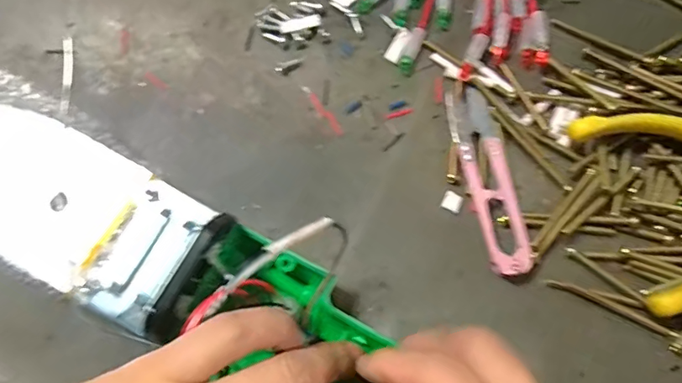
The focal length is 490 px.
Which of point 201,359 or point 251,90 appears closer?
point 201,359

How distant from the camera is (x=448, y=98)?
0.262m

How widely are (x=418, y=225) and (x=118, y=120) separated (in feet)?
0.522

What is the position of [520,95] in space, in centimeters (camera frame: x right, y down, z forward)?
(9.5, -5.1, 26.2)

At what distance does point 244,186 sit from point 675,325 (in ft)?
0.716

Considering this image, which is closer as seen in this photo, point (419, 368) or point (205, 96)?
point (419, 368)

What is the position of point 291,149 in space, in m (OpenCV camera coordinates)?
(-0.026, -0.022, 0.252)

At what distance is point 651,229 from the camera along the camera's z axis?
24.8 cm

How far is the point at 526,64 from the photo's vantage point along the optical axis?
0.273 metres

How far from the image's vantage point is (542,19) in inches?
10.68

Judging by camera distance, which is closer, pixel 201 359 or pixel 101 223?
pixel 201 359

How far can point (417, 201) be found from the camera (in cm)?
24.8

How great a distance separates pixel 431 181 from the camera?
0.251 metres

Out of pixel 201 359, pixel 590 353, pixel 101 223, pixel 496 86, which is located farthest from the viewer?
pixel 496 86

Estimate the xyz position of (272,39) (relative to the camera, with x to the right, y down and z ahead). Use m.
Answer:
(-0.037, -0.082, 0.266)

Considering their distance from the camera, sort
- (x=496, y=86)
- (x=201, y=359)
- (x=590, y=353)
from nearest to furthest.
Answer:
(x=201, y=359)
(x=590, y=353)
(x=496, y=86)

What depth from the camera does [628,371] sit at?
232mm

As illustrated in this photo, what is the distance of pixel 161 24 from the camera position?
0.266 m

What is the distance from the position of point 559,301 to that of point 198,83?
0.213 metres

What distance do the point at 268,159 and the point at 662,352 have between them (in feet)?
0.696

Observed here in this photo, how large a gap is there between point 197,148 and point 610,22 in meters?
0.242

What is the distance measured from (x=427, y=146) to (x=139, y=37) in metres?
0.163

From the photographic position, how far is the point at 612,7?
28.7 cm
